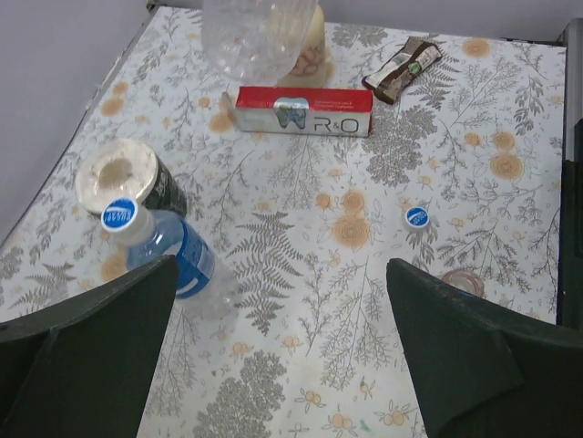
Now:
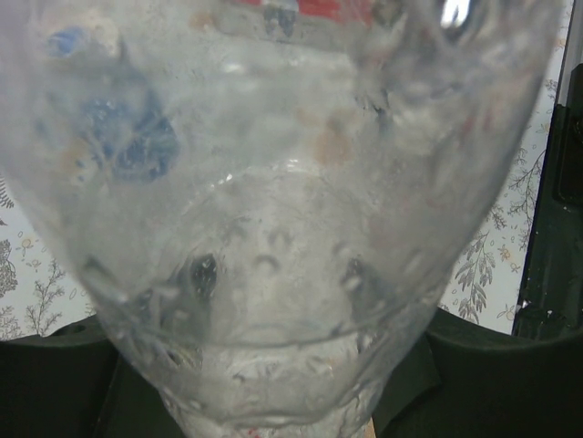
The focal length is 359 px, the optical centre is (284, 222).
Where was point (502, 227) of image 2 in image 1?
[527, 291]
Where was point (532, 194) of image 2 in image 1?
[553, 254]
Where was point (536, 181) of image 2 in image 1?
[555, 240]
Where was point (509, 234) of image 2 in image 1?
[535, 297]
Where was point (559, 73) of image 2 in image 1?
[562, 129]
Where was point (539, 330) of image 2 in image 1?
out of view
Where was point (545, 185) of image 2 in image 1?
[565, 243]
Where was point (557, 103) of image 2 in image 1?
[565, 159]
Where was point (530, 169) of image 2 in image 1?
[547, 229]
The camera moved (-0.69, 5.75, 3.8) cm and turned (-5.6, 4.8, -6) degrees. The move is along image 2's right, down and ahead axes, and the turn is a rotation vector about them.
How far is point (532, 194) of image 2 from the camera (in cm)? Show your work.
In image 1: (553, 254)
Lens distortion: small
Without the rotation = (553, 254) rotated by (5.6, -4.8, 6) degrees = (504, 243)
Disparity in y = 243 - 194 = 49 px
Pixels from centre = 243 - 222 = 21 px
Depth = (focal length × move down - pixels from centre × move ahead) / disparity = (359 × 5.75 - 21 × 3.8) / 49 = (2064.25 - 79.8) / 49 = 1984.45 / 49 = 40.5 cm
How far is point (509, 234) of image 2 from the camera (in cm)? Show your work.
In image 1: (535, 297)
Lens distortion: small
Without the rotation = (535, 297) rotated by (5.6, -4.8, 6) degrees = (482, 281)
Disparity in y = 281 - 234 = 47 px
Pixels from centre = 281 - 222 = 59 px
Depth = (focal length × move down - pixels from centre × move ahead) / disparity = (359 × 5.75 - 59 × 3.8) / 47 = (2064.25 - 224.2) / 47 = 1840.05 / 47 = 39.1 cm
